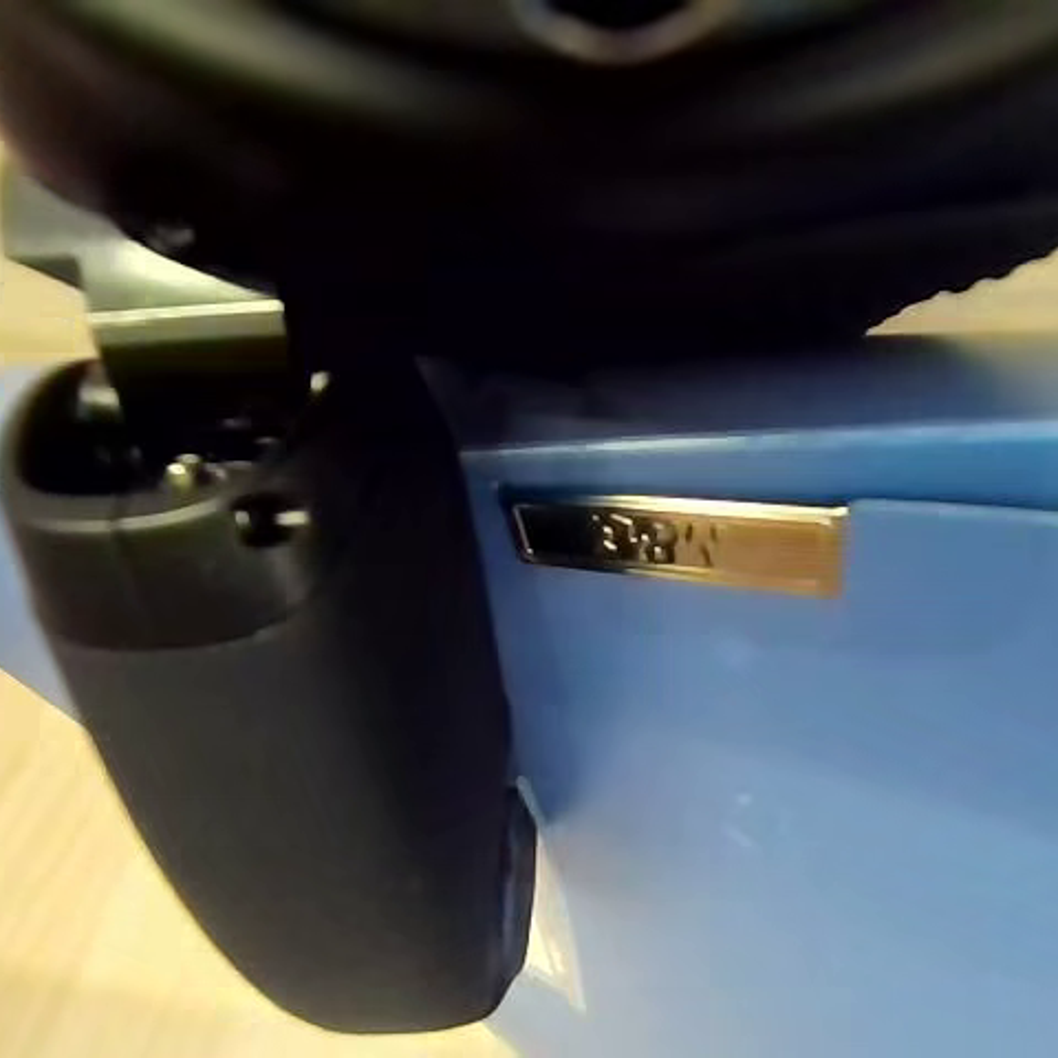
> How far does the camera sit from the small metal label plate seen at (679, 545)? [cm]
about 6.3 cm
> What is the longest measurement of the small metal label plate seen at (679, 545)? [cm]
about 3.2 cm
